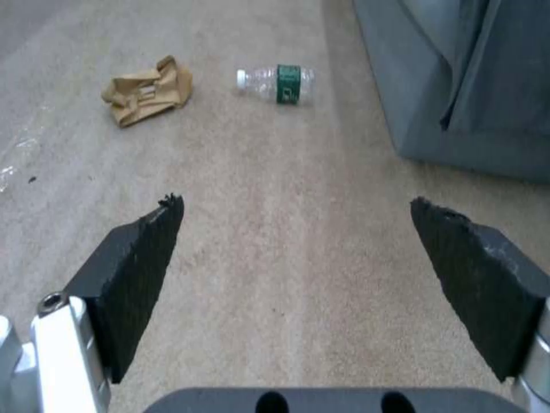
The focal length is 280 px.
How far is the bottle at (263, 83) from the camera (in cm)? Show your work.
True size ≈ 17.4 cm
Opposite edges: (237, 82), (313, 85)
Size in the image = sqrt((313 - 237)^2 + (85 - 82)^2) = 76 px
Distance from the camera = focal length * true size / size in the image = 280 * 17.4 / 76 = 64.1 cm
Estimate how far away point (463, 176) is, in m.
0.58
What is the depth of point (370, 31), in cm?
79.7
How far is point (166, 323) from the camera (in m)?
0.36
